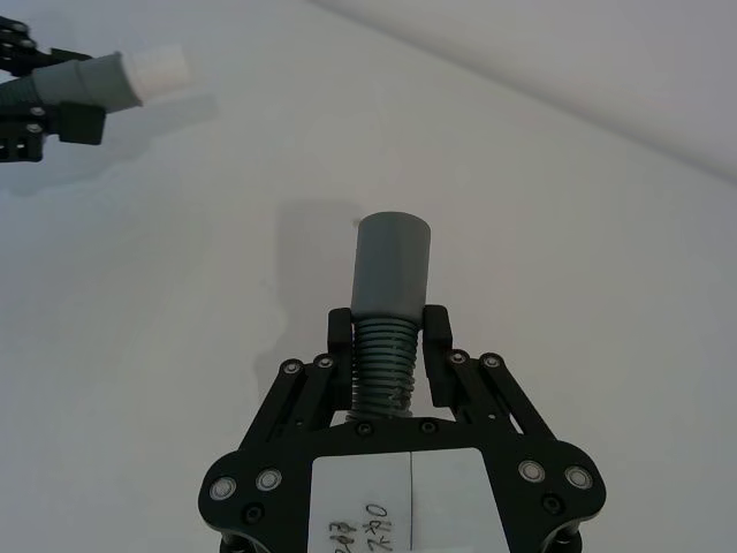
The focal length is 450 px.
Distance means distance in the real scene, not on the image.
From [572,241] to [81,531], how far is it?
25.0cm

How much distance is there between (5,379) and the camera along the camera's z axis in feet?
0.62

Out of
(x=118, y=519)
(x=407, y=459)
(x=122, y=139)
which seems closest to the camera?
(x=407, y=459)

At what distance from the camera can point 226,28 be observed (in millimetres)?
281

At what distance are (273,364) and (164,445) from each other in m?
0.05

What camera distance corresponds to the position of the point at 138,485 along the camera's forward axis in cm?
17.6

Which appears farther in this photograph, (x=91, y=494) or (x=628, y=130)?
(x=628, y=130)

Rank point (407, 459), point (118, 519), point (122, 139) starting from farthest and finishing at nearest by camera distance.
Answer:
point (122, 139) → point (118, 519) → point (407, 459)

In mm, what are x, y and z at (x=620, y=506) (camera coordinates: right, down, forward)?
(103, 95, 185)

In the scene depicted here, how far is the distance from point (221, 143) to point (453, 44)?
0.18 meters

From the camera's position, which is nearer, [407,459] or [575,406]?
[407,459]

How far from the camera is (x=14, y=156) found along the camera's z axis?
179mm

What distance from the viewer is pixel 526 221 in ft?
0.77

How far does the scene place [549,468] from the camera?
0.346 feet

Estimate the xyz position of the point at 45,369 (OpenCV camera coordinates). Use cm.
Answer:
(-13.9, 4.0, 19.2)

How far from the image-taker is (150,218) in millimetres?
221

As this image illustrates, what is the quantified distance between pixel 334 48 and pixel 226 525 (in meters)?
0.27

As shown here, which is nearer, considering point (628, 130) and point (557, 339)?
point (557, 339)

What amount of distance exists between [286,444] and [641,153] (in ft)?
0.84

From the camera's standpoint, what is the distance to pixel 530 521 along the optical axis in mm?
94

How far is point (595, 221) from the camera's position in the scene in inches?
9.32

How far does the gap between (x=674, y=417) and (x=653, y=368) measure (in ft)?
0.07

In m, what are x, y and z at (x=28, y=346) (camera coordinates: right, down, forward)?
(-0.150, 0.030, 0.196)
